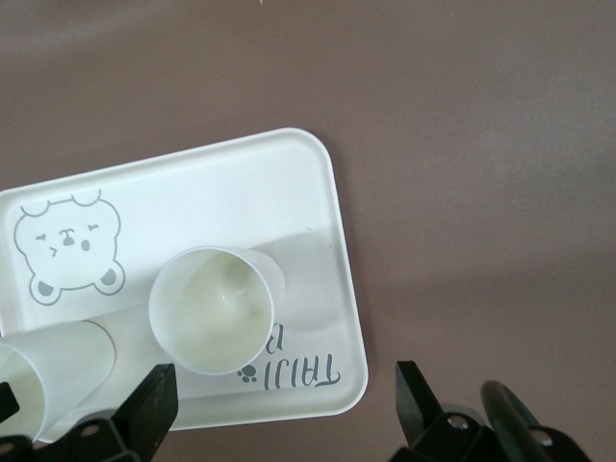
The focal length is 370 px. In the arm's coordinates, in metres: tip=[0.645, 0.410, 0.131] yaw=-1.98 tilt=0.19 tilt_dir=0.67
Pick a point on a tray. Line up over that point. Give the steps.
Tray: at (257, 192)
Spot straight below the gripper: (322, 304)
Error right in the picture ≈ -0.050 m
Error up in the picture ≈ 0.088 m
Picture right, in the arm's axes = (cos(yaw), sin(yaw)) = (cos(-1.98), sin(-1.98)) = (-0.398, -0.917)
Picture up, in the arm's axes = (-sin(yaw), cos(yaw)) = (0.917, -0.398)
Move = error right * picture right + error up * picture up = -0.050 * (-0.398, -0.917) + 0.088 * (0.917, -0.398) = (0.101, 0.011) m
Target = tip + move = (0.645, 0.410) + (0.101, 0.011) = (0.746, 0.421) m
Distance to move = sqrt(0.101^2 + 0.011^2) = 0.102 m
Lined up to begin with (within 0.02 m)? 0.102 >= 0.02, so no
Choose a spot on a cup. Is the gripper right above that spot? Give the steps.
Cup: at (215, 295)
Spot straight below the gripper: (322, 304)
Error right in the picture ≈ -0.085 m
Error up in the picture ≈ 0.007 m
Picture right, in the arm's axes = (cos(yaw), sin(yaw)) = (cos(-1.98), sin(-1.98)) = (-0.398, -0.917)
Picture up, in the arm's axes = (-sin(yaw), cos(yaw)) = (0.917, -0.398)
Move = error right * picture right + error up * picture up = -0.085 * (-0.398, -0.917) + 0.007 * (0.917, -0.398) = (0.040, 0.075) m
Target = tip + move = (0.645, 0.410) + (0.040, 0.075) = (0.685, 0.485) m
Distance to move = sqrt(0.040^2 + 0.075^2) = 0.085 m
Lined up (within 0.02 m)? 0.085 >= 0.02, so no
